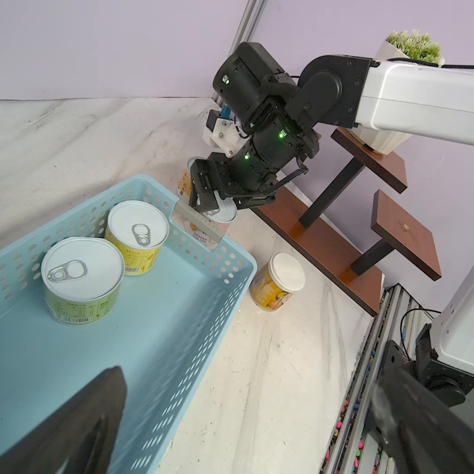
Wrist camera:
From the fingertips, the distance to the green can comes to 26cm.
